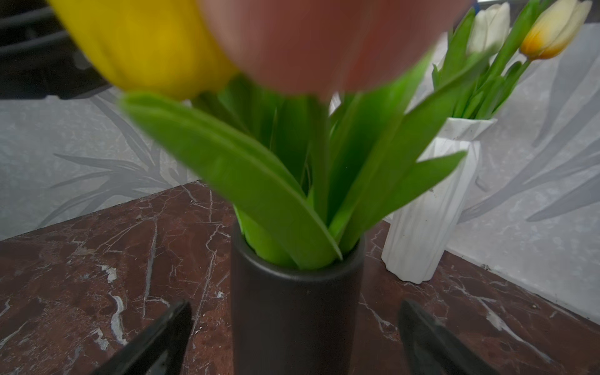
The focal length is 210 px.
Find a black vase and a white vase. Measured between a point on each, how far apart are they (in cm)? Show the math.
Black vase: at (292, 307), depth ≈ 9.0 cm
White vase: at (423, 223), depth ≈ 29.7 cm
Gap across the image ≈ 18.5 cm
Depth gap = 29.7 - 9.0 = 20.7 cm
Distance = √(gap across the image² + depth gap²) = √(18.5² + 20.7²) = 27.8 cm
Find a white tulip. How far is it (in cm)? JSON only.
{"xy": [492, 20], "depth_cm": 21.7}
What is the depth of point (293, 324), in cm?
9.3
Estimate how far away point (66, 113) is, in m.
0.455
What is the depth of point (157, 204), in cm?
50.7
